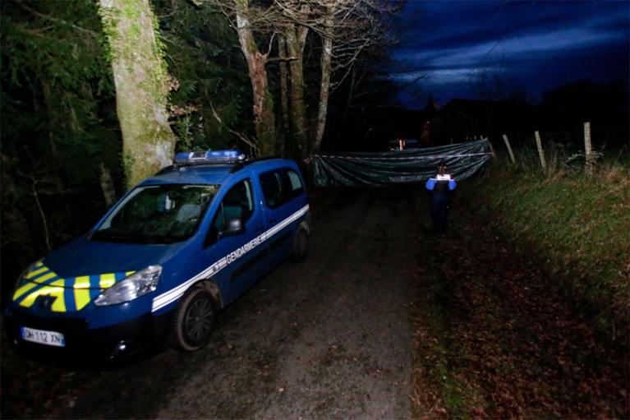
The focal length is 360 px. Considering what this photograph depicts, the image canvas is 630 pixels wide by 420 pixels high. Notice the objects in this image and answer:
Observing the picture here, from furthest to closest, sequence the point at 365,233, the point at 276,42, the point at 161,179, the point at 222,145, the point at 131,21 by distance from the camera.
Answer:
1. the point at 276,42
2. the point at 222,145
3. the point at 365,233
4. the point at 131,21
5. the point at 161,179

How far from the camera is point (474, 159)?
14281 mm

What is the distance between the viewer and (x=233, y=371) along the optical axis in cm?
370

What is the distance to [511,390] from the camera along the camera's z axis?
3.41 m

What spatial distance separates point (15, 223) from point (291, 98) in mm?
11709

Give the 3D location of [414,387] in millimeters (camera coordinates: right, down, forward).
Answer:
(957, 1709, 3451)

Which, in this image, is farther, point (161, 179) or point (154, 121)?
point (154, 121)

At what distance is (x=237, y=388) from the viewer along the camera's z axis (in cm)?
345

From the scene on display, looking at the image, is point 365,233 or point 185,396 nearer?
point 185,396

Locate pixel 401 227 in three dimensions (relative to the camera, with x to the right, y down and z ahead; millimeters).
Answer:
(2262, 452, 9398)

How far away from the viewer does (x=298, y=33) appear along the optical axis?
15.4 m

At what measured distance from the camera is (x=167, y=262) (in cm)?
367

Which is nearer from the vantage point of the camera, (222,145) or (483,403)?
(483,403)

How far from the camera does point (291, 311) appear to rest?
4.95m

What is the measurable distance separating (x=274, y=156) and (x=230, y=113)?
5.35 metres

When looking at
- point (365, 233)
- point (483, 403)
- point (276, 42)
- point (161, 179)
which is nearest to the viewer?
point (483, 403)

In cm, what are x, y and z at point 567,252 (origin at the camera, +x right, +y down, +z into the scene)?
(420, 71, 597)

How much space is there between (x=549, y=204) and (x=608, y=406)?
5.51m

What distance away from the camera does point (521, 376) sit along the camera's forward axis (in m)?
3.59

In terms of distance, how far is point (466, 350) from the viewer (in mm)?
4023

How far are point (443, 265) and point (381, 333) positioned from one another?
9.06 ft

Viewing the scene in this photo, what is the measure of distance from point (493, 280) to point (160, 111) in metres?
6.48

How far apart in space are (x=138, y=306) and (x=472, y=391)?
3.27m
